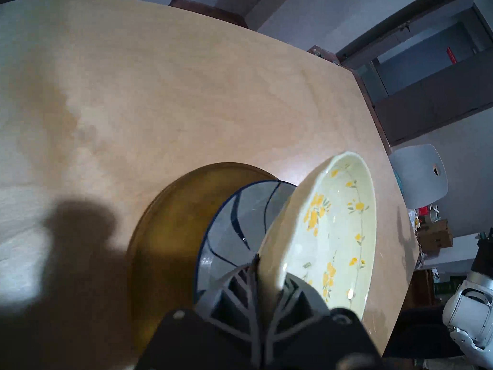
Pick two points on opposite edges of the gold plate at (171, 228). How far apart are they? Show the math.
Real size ≈ 15.2 cm
Edge pixels: (130, 314), (233, 162)
Apparent size = sqrt((233 - 130)^2 + (314 - 162)^2) = 184 px
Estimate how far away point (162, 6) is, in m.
0.24
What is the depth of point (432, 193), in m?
1.44
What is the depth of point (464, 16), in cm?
348.9
